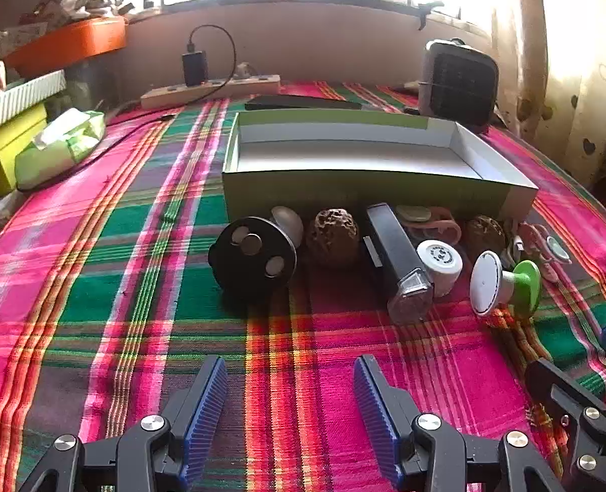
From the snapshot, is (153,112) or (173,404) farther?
(153,112)

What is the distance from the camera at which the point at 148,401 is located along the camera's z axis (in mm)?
105

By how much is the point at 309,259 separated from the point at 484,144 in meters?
0.226

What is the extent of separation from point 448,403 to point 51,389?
184 mm

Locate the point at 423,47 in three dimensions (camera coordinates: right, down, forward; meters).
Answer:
(0.286, -0.479, 0.587)

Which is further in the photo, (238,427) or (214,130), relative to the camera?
(214,130)

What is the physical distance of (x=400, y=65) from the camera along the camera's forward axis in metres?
0.615

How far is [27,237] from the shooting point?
7.59 inches

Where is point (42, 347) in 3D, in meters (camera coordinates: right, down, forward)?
(-0.142, 0.050, 0.117)

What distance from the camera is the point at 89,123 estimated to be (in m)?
0.321

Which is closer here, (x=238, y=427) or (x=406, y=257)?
(x=238, y=427)

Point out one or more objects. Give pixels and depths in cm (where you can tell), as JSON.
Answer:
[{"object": "striped box", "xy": [27, 92]}, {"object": "open box", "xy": [369, 183], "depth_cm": 18.4}, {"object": "black bar", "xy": [392, 256], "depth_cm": 14.1}, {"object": "black disc", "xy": [253, 256], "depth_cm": 14.8}, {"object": "white cap", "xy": [440, 259], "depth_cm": 15.0}]

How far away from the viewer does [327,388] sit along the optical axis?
0.116m

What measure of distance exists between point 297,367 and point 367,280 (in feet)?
0.209

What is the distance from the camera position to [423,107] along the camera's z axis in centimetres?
39.8

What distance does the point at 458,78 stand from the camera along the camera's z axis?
351 millimetres

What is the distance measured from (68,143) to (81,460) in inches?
13.77

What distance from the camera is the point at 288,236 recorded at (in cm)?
15.2
